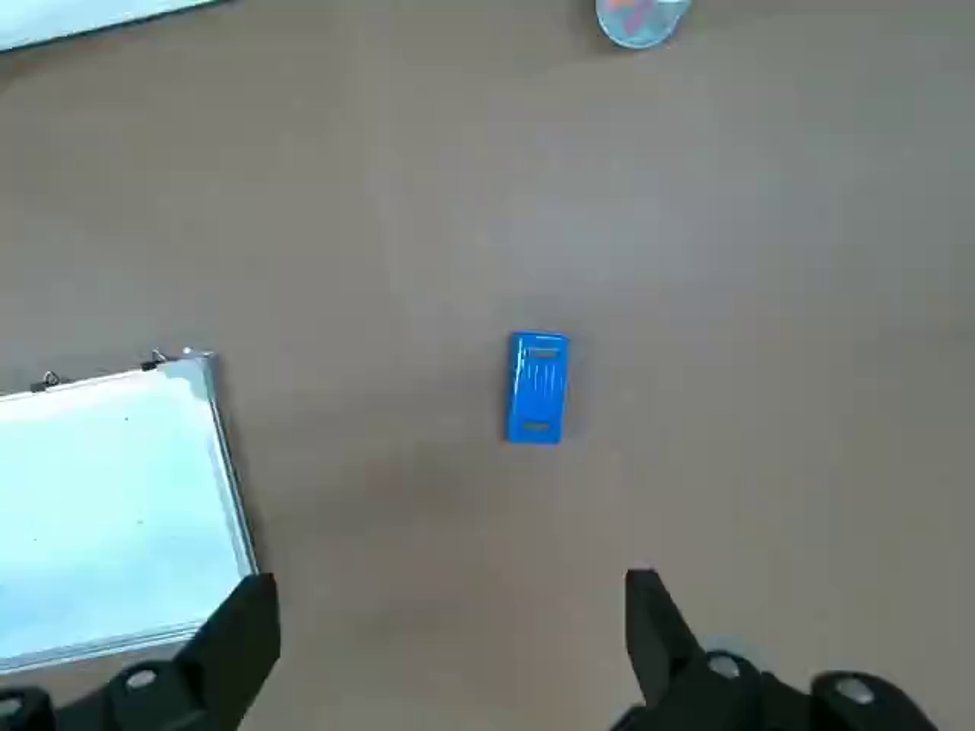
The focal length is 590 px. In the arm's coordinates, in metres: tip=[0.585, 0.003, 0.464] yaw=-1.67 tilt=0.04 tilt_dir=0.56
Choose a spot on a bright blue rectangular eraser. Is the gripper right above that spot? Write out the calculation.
Bright blue rectangular eraser: pixel (540, 354)
Spot straight below the gripper: (493, 383)
Offset right in the picture: about 0.045 m
Offset up in the picture: about 0.033 m
Picture right, in the arm's axes = (cos(yaw), sin(yaw)) = (cos(-1.67), sin(-1.67)) = (-0.099, -0.995)
Picture up, in the arm's axes = (-sin(yaw), cos(yaw)) = (0.995, -0.099)
Move = offset right * picture right + offset up * picture up = 0.045 * (-0.099, -0.995) + 0.033 * (0.995, -0.099) = (0.028, -0.048) m
New position = tip + move = (0.585, 0.003) + (0.028, -0.048) = (0.613, -0.045) m
Length of the move = sqrt(0.028^2 + (-0.048)^2) = 0.056 m
Lined up (within 0.02 m)? 0.056 >= 0.02, so no
